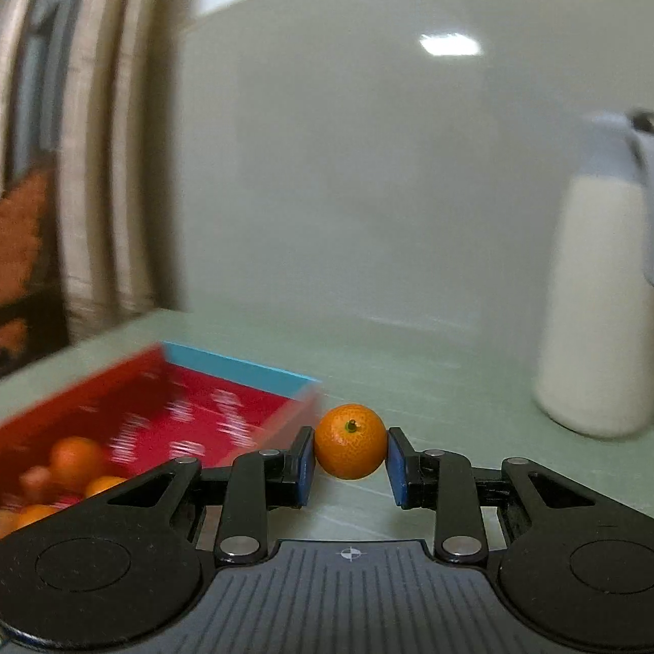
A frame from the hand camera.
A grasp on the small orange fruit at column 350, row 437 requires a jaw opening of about 1 in.
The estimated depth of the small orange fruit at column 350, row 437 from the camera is 5 in.
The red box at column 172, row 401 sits 13 in from the camera.
